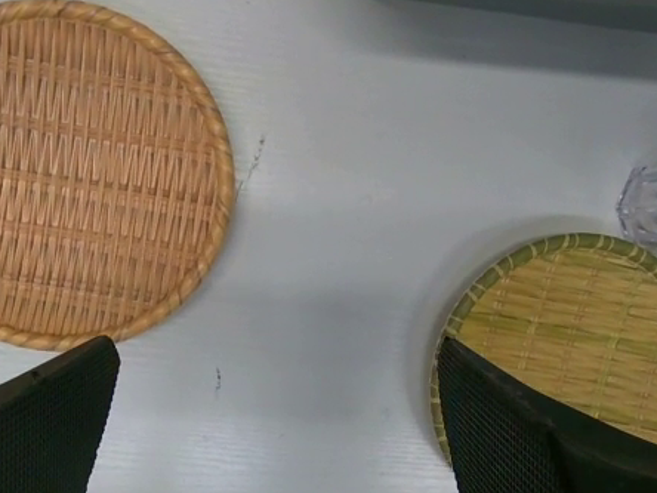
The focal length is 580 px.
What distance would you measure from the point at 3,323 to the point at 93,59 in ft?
0.474

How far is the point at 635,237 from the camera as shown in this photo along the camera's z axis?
14.47 inches

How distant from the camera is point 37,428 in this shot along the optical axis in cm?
10.0

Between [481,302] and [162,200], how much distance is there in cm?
18.7

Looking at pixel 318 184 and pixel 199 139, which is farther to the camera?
pixel 318 184

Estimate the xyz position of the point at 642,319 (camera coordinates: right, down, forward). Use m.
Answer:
(0.190, 0.044, 0.358)

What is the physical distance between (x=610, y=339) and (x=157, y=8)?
0.325m

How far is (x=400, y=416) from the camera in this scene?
34.9cm

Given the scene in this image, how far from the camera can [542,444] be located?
84mm

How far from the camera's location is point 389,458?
349 mm

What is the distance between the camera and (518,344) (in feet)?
1.145

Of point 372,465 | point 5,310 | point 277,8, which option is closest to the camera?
point 5,310

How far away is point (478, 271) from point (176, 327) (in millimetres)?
181

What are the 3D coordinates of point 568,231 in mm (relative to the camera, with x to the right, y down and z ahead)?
(146, -9, 363)

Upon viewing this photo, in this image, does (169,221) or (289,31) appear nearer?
(169,221)

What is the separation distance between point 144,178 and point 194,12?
9.5 centimetres

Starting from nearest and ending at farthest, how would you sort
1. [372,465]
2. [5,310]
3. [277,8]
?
[5,310] → [277,8] → [372,465]

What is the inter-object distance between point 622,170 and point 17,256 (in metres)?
0.354

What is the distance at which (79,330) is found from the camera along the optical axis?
300mm

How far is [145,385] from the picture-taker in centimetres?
32.3

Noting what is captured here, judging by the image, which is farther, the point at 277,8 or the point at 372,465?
the point at 372,465

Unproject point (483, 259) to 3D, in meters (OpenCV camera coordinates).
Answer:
(0.092, 0.008, 0.354)

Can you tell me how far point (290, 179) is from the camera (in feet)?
1.090
